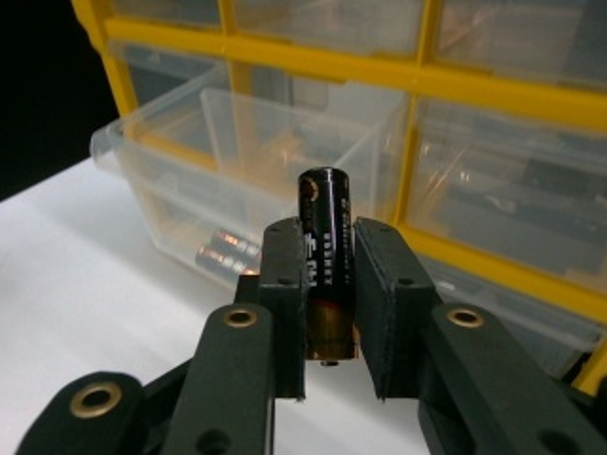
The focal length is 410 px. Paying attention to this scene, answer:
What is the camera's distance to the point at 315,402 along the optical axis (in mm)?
291

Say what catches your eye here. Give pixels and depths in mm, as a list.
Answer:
- battery (325, 256): 88 mm

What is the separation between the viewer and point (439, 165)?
21.7 centimetres

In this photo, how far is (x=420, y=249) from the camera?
0.245 m

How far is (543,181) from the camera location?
7.49 inches

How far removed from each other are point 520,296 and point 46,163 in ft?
4.243

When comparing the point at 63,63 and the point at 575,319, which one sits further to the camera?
the point at 63,63

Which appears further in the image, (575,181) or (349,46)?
(349,46)

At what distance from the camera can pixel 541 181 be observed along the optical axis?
191 millimetres

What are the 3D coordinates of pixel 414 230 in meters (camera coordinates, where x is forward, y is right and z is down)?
(0.246, 0.066, 0.002)

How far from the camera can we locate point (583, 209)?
18.8 centimetres

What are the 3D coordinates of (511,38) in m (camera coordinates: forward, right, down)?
(0.170, 0.085, -0.077)

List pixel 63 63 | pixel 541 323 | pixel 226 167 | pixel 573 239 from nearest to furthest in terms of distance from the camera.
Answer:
pixel 573 239
pixel 541 323
pixel 226 167
pixel 63 63

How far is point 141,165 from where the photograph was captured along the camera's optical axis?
182mm

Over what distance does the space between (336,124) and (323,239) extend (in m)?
0.128

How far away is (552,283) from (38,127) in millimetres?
1284

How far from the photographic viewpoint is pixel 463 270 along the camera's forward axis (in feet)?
0.783

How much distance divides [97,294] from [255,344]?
1.216ft
